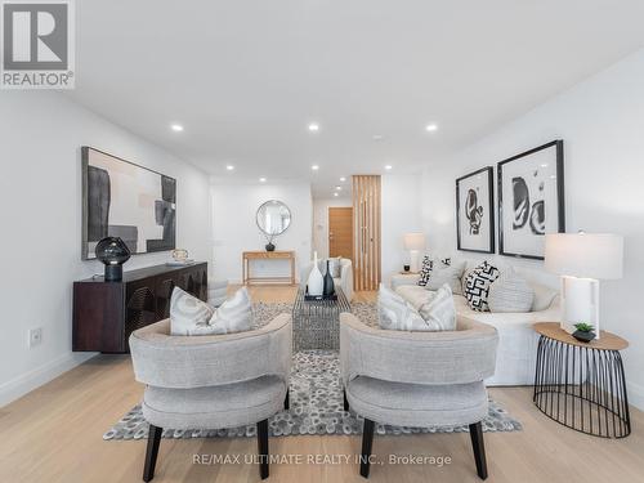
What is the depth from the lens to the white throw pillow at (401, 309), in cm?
153.6
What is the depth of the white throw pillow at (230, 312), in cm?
152.9
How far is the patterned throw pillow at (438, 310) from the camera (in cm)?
155.1
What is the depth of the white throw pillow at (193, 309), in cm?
149.0
